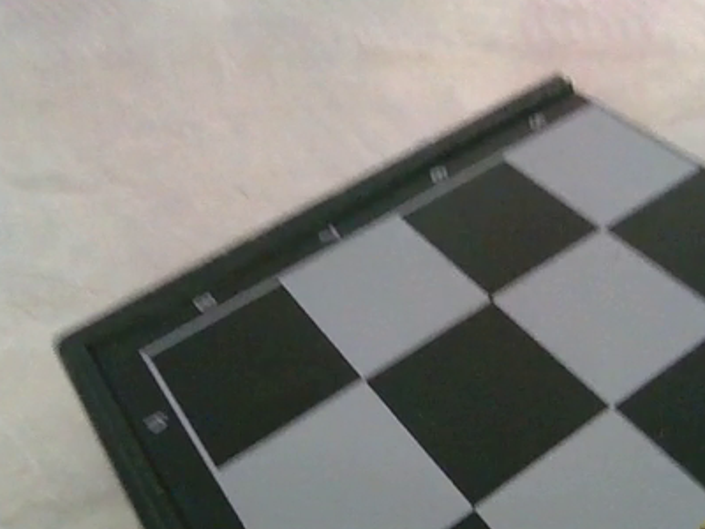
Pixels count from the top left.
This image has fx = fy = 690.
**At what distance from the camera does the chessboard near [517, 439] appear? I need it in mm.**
approx. 151 millimeters

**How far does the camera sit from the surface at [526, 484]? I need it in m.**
approx. 0.144 meters

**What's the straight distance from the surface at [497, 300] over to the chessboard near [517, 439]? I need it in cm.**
approx. 3.9 centimeters

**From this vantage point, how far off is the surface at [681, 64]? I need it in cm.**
approx. 31.0 centimeters

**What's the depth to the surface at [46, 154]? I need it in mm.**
approx. 305 millimeters

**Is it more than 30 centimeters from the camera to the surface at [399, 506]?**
no

